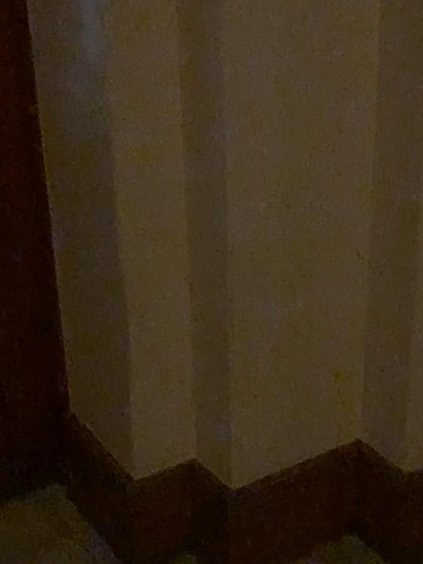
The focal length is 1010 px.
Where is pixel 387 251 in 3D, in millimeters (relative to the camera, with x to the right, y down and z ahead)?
(363, -62, 2068)

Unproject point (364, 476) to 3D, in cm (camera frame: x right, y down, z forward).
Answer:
(34, 44, 225)

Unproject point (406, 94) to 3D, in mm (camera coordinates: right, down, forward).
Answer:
(361, -348, 1852)

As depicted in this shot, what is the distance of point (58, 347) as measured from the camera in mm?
2318

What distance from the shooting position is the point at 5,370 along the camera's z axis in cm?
235

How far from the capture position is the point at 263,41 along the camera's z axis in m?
1.77

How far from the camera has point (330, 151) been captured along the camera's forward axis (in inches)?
76.2

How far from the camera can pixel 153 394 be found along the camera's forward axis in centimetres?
213

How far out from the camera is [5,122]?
212cm

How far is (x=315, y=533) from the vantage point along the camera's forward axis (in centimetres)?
225

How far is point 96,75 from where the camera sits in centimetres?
189

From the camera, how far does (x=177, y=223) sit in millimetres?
1949
